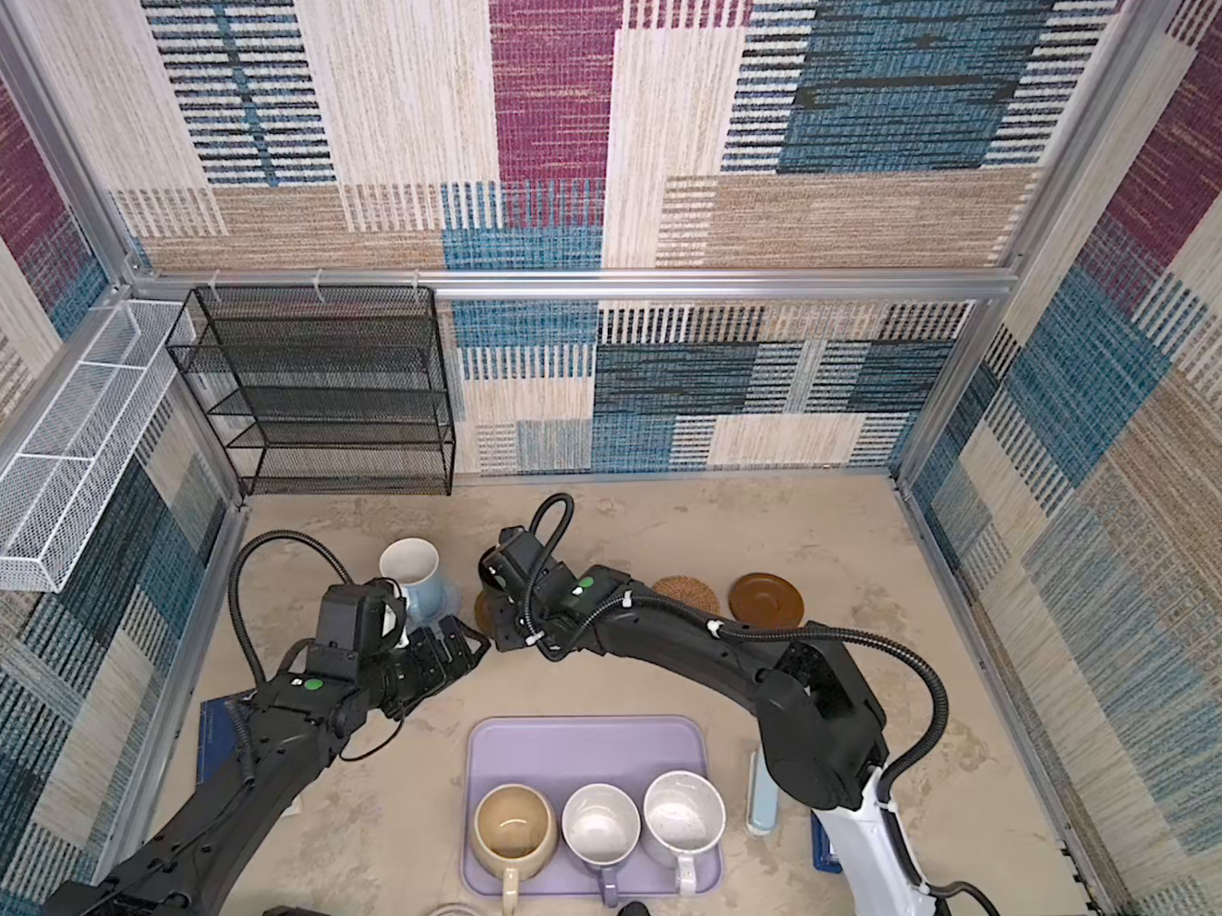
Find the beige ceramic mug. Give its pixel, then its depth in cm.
(515, 826), 85.0 cm
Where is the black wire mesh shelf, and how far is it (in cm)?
(310, 389), 111.9 cm
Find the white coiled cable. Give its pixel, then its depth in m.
(440, 909), 0.777 m
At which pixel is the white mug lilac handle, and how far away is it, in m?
(608, 878), 0.760 m
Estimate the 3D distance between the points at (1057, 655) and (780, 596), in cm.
35.1
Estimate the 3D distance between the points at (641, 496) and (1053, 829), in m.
0.733
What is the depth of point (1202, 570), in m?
0.705
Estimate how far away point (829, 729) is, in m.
0.546
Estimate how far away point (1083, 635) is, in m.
0.869
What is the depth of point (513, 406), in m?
1.156
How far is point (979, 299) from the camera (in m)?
0.994
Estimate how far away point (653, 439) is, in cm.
121.6
